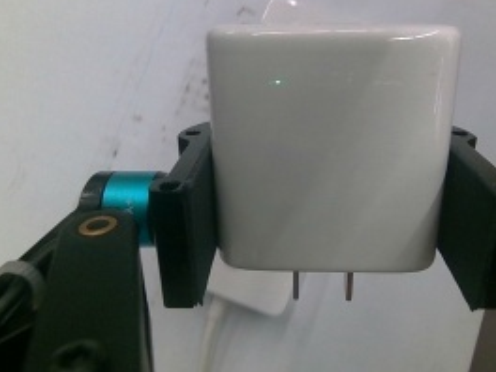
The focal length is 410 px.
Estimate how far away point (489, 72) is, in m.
0.321
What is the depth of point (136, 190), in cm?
8.6
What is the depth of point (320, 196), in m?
0.087
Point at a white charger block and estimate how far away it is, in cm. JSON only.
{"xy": [333, 94], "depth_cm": 8.0}
